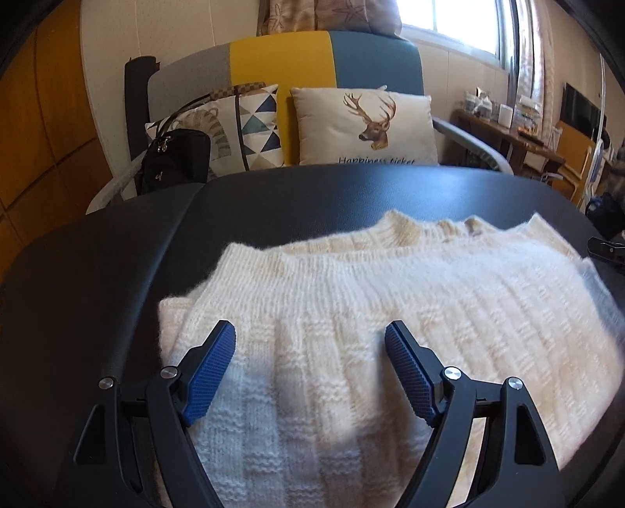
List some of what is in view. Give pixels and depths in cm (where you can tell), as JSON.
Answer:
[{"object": "black bag", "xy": [176, 160], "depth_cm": 58.7}, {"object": "cream knitted sweater", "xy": [352, 313], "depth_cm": 13.2}, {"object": "black table", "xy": [274, 203], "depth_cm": 29.7}, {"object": "wooden side table", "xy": [516, 137]}, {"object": "patterned cushion", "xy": [250, 129], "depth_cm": 64.3}, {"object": "deer cushion", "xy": [367, 125], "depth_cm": 65.2}]

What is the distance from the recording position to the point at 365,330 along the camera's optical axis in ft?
0.399

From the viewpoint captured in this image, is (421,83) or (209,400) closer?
(209,400)

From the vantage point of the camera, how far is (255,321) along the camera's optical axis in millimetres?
135

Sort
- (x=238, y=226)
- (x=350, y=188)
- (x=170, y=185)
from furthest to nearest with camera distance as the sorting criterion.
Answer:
(x=170, y=185) → (x=350, y=188) → (x=238, y=226)

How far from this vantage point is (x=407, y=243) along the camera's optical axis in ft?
0.642

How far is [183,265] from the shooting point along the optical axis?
0.748ft

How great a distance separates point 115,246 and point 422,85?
3.565 ft

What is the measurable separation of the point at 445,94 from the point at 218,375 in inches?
57.16

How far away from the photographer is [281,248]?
0.650ft

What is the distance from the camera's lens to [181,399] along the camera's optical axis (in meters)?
0.063

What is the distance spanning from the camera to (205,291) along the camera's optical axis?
0.154m

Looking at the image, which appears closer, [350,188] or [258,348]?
[258,348]

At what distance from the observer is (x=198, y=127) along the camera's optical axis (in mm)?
625

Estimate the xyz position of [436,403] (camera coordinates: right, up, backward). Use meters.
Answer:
(0.042, -0.047, -0.060)

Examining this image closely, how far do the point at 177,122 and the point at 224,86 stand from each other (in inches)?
8.18

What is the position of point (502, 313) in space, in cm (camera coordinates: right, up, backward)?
(12.8, -3.5, -11.6)

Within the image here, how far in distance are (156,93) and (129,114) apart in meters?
0.183
